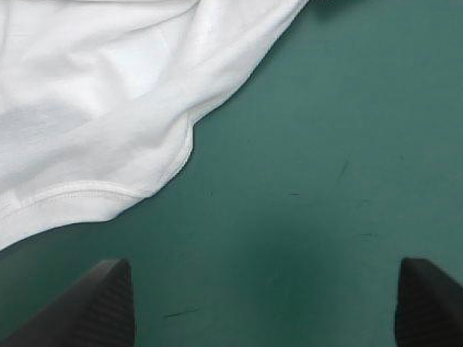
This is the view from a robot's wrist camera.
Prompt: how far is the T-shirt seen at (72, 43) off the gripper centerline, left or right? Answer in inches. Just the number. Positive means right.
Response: -5.0

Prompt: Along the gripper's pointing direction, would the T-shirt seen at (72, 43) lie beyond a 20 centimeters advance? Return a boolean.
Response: True

